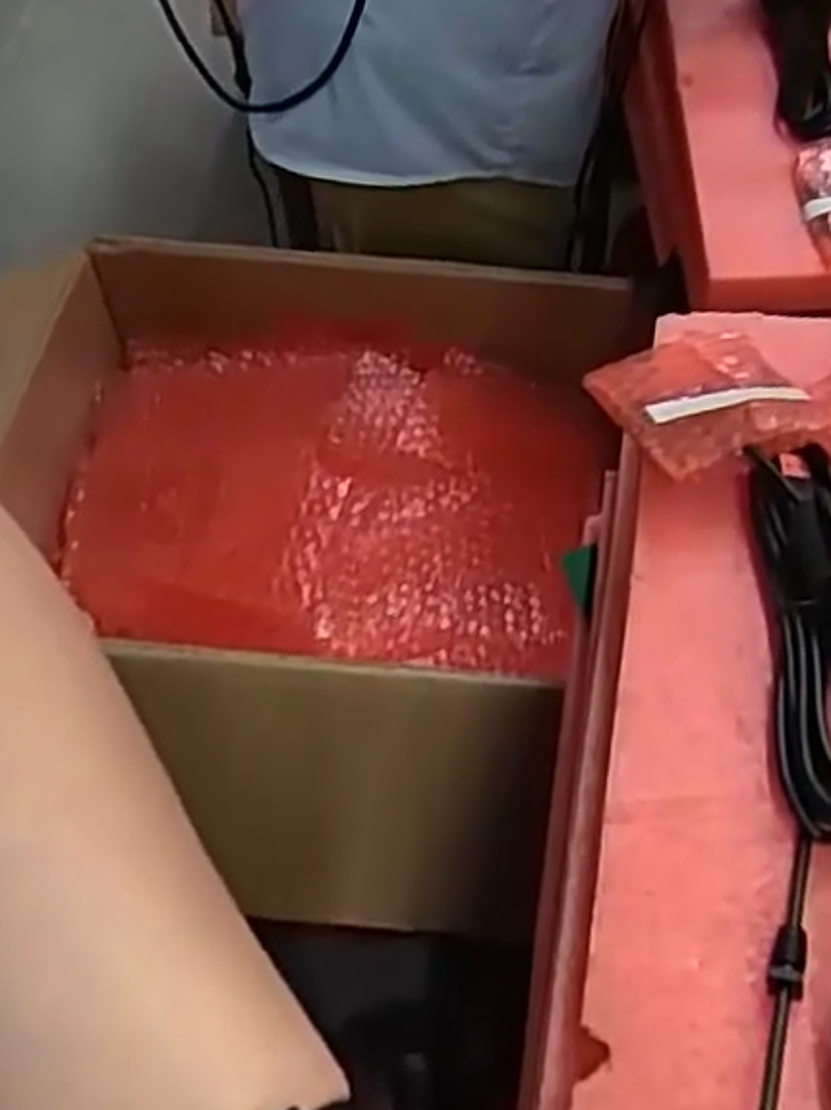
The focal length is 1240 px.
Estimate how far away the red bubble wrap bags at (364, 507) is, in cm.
86.2
